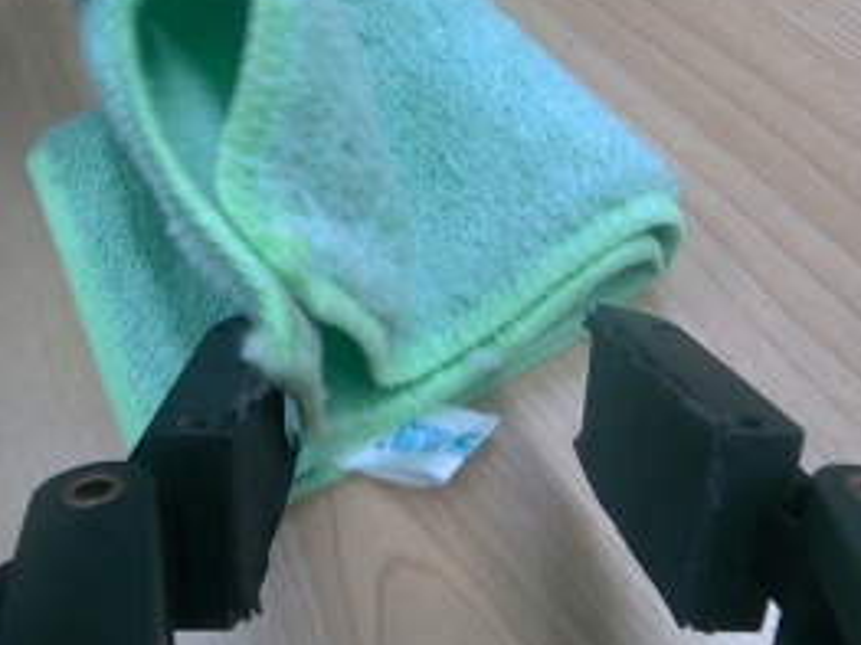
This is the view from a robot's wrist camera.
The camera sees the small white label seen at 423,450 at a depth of 13.9 centimeters.
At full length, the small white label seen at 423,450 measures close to 2.6 centimeters.
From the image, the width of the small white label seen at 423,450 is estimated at 1.3 centimeters.
